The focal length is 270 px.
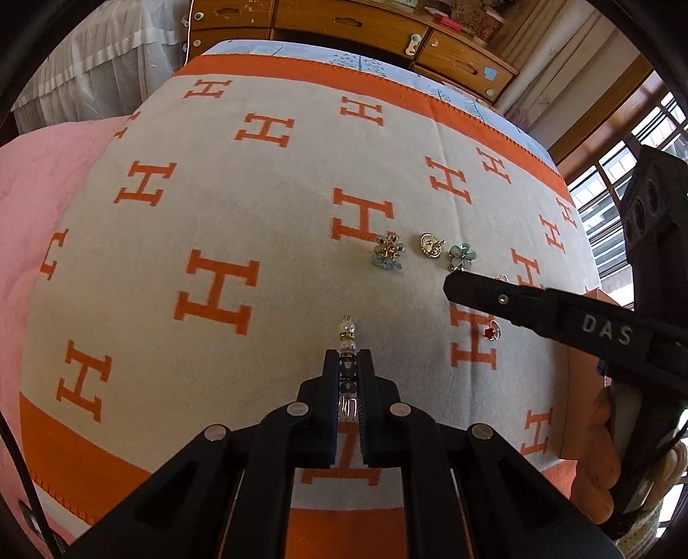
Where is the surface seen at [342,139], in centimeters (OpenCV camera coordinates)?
(0.0, -13.2, 20.3)

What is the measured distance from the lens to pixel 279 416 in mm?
75

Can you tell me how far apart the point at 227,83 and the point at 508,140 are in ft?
1.33

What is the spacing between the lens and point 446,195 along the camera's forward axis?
0.21m

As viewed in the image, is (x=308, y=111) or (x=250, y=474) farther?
(x=308, y=111)

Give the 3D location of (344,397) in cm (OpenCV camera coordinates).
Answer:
(0.1, 4.9, 11.7)

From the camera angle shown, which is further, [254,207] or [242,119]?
[242,119]

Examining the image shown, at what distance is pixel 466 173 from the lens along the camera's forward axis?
0.23 metres

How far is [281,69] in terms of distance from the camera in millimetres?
232

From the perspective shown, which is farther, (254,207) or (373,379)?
(254,207)

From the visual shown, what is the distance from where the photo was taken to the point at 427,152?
0.23 metres

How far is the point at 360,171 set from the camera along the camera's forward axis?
19.4 cm

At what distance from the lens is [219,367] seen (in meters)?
0.13

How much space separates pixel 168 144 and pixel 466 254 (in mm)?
258

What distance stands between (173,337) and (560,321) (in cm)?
17.7

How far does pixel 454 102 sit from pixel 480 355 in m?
0.38

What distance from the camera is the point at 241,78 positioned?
0.692 feet

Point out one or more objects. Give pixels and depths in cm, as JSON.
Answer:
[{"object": "pearl pin", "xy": [348, 343], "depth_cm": 13.1}]
